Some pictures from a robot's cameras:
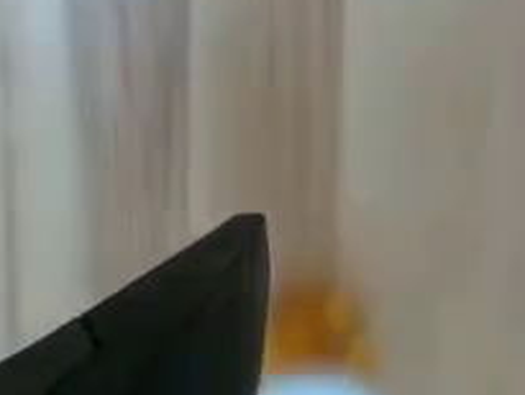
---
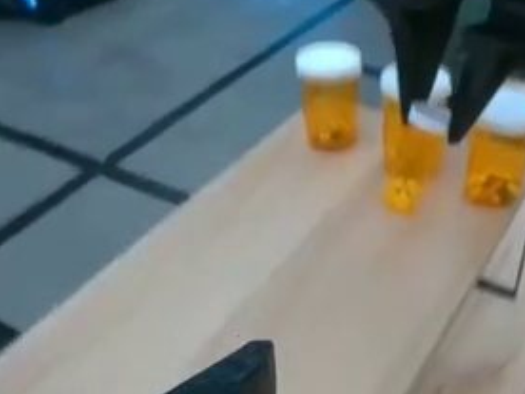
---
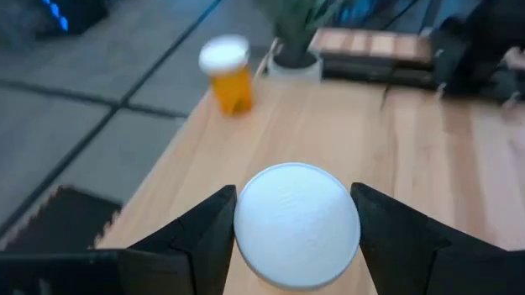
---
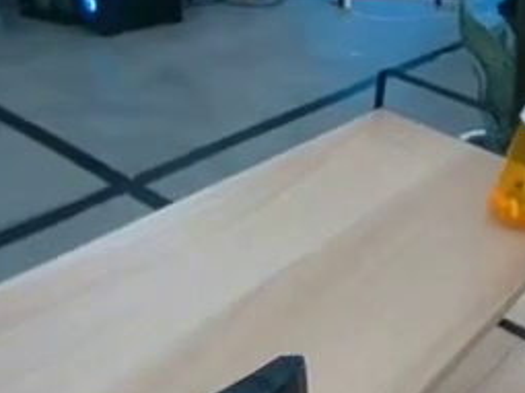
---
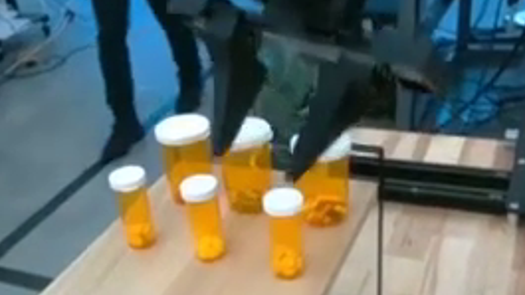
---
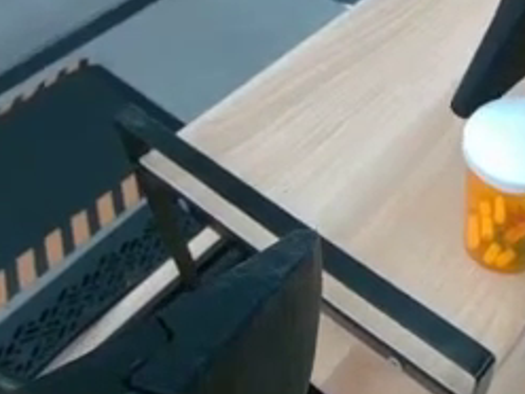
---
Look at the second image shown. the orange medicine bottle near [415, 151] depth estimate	0.416 m
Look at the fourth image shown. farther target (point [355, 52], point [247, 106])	point [355, 52]
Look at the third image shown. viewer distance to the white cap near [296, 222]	0.095 m
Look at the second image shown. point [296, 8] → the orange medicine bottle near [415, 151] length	3.039 m
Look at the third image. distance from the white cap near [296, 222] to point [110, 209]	1.538 m
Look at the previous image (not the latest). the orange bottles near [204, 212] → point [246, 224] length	0.068 m
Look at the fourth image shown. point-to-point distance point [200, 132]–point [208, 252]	2.307 m
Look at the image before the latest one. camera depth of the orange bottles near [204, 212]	0.456 m
